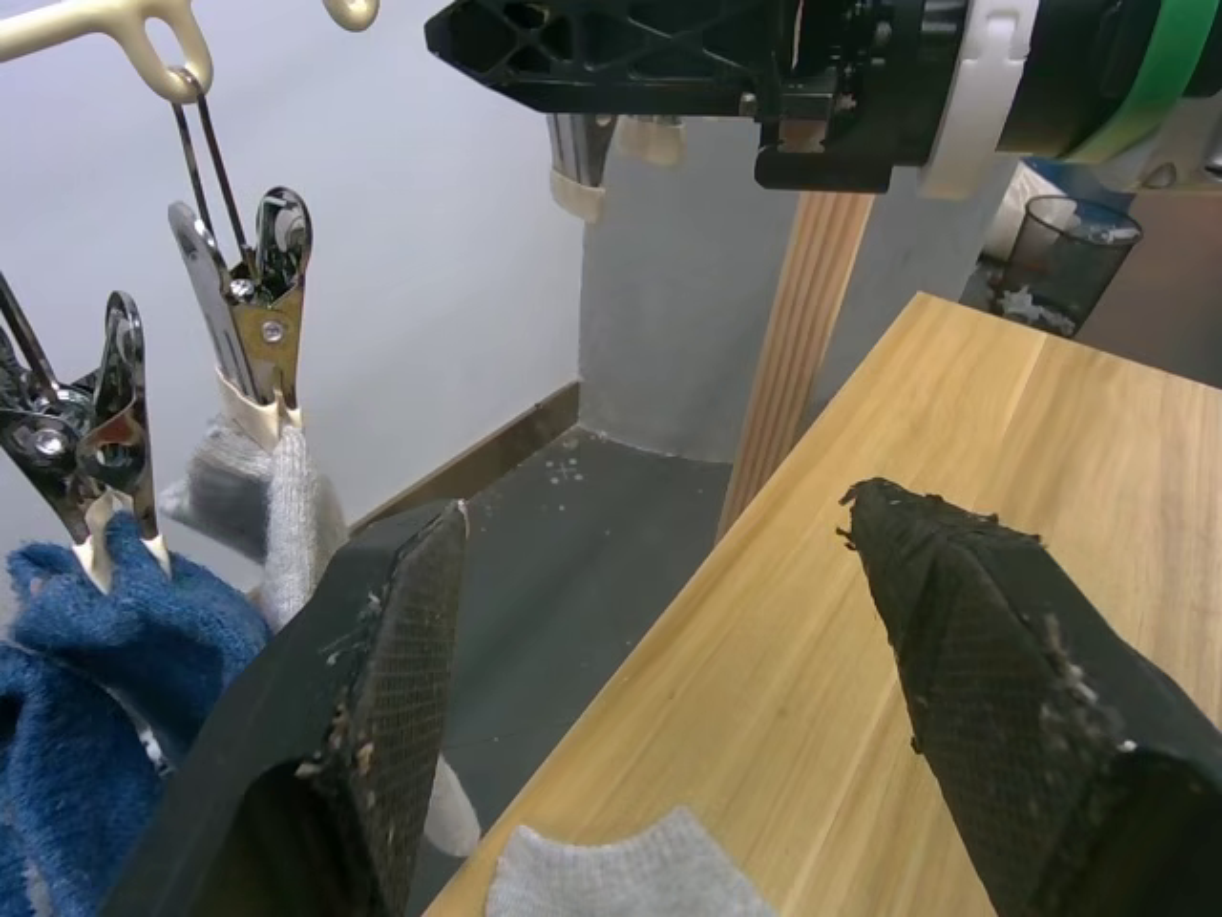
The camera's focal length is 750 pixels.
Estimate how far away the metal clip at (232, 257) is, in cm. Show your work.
Actual size ≈ 2.7 cm
Edge pixels: (188, 272), (311, 231)
Size in the image = √((311 - 188)² + (272 - 231)²) = 130 px
Depth = focal length · actual size / size in the image = 750 · 2.7 / 130 = 15.6 cm
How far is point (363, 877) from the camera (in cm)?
6.2
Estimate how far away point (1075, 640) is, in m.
0.063
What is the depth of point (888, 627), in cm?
9.3
